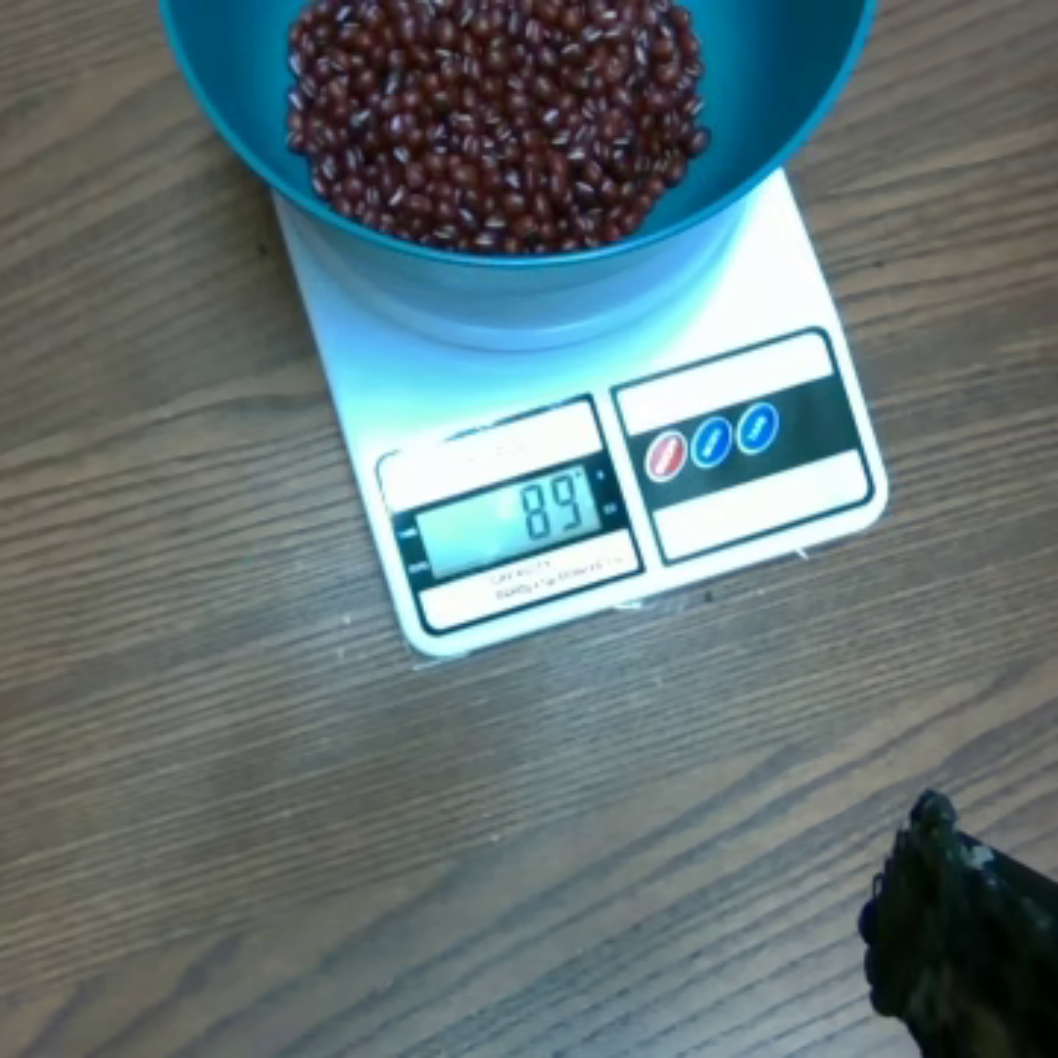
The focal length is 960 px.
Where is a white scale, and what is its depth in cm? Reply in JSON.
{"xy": [595, 468], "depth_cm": 28.2}
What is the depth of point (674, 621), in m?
0.295
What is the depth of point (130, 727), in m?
0.294
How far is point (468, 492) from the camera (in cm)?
28.2
